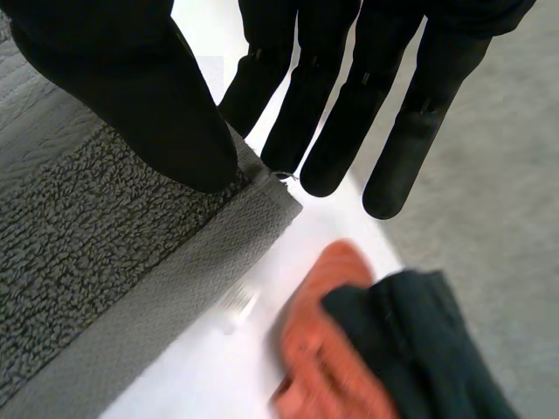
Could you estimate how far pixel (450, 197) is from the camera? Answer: Pixel (450, 197) is at a depth of 57 centimeters.
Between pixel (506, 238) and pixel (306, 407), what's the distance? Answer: The estimated distance from pixel (306, 407) to pixel (506, 238) is 46 centimeters.
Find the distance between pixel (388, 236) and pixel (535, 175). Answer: The estimated distance from pixel (535, 175) to pixel (388, 236) is 23 centimeters.
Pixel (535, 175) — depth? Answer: From the lens, pixel (535, 175) is about 49 centimeters away.
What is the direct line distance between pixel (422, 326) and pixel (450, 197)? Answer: Pixel (422, 326) and pixel (450, 197) sit about 40 centimeters from each other.
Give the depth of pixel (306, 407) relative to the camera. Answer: Seen from the camera, pixel (306, 407) lies at a depth of 23 centimeters.
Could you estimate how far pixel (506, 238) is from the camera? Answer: Pixel (506, 238) appears at a camera distance of 53 centimeters.
